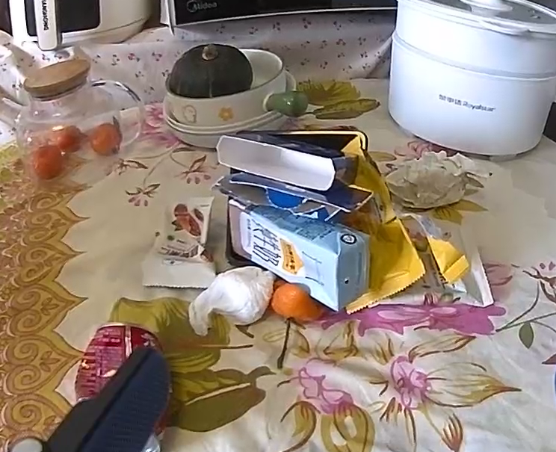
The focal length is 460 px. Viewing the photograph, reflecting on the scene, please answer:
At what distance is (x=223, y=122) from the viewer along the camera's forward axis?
0.509 meters

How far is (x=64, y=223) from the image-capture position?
452 mm

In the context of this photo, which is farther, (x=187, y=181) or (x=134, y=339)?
(x=187, y=181)

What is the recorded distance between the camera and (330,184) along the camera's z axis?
0.304m

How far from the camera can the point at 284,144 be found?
33.5 cm

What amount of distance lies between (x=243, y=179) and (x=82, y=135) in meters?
0.351

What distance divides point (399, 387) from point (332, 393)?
0.046 m

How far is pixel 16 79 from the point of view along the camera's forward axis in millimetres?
580

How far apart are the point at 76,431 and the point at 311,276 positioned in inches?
9.55

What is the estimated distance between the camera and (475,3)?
46.0 centimetres

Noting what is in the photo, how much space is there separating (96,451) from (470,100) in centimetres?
48.9

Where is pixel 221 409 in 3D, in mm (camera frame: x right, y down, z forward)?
(-41, 121, 289)

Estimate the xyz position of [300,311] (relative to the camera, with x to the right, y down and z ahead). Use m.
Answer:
(0.015, 0.061, 0.325)

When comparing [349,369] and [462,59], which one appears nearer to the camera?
[349,369]

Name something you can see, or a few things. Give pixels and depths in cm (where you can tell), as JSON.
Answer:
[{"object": "small snack packet", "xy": [184, 238], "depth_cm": 41.3}, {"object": "crumpled white tissue", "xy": [232, 298], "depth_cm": 33.4}, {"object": "blue milk carton", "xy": [307, 253], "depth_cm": 30.7}, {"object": "yellow wrapper", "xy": [389, 231], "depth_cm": 32.9}, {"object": "red can", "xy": [113, 358]}]

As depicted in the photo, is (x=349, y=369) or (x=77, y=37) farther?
(x=77, y=37)

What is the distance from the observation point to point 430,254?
31.4 cm

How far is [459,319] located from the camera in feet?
1.077
